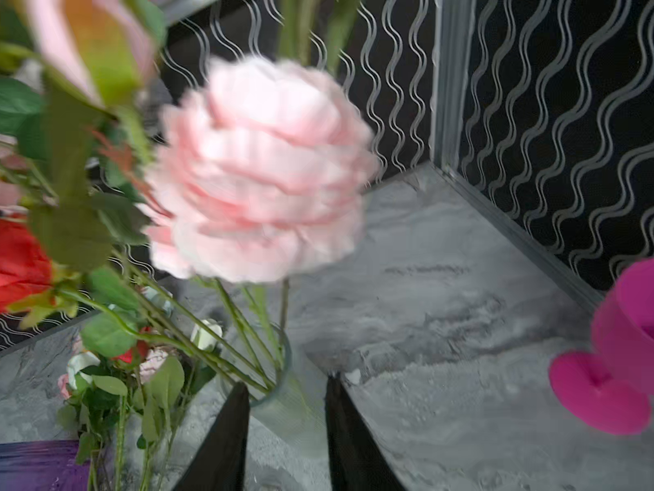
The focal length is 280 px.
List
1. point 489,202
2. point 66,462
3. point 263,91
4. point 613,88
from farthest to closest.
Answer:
point 489,202
point 66,462
point 613,88
point 263,91

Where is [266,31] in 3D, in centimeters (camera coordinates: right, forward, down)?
(-9.2, 38.8, -29.6)

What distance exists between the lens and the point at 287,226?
7.9 centimetres

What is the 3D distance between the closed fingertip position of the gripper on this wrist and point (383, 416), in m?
0.313

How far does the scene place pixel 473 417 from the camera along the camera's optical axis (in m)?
0.344

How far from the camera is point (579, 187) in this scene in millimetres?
394

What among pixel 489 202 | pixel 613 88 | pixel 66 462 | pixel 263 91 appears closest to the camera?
pixel 263 91

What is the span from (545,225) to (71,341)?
0.924 m

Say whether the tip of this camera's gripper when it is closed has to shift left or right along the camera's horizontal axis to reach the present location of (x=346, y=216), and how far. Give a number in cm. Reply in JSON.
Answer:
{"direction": "right", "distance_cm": 2.1}

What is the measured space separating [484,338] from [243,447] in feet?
1.265

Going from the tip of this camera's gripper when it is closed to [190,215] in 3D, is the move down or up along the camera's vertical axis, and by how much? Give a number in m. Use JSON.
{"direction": "up", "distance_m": 0.057}

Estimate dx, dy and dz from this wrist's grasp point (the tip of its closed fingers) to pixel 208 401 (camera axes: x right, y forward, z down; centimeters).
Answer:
(-16.8, 30.9, 17.5)

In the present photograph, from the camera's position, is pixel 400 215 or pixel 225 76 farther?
pixel 400 215

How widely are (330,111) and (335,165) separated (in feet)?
0.043

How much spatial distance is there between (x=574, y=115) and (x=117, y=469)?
0.733m

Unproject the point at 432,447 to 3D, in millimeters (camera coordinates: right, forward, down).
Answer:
(113, 334, 211)

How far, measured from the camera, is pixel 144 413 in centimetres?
34.8

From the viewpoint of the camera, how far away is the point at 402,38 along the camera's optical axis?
1.505 feet

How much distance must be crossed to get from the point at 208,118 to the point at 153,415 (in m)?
0.434

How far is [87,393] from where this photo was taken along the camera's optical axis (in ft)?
1.198

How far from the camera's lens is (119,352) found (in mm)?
193

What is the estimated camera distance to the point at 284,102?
7.0cm

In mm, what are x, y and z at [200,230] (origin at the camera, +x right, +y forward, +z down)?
(-38, 76, -4)

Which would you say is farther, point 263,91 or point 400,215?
point 400,215

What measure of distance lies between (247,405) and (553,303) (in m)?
0.442

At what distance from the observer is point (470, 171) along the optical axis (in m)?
0.598

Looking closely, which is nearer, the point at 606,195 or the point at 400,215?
the point at 606,195
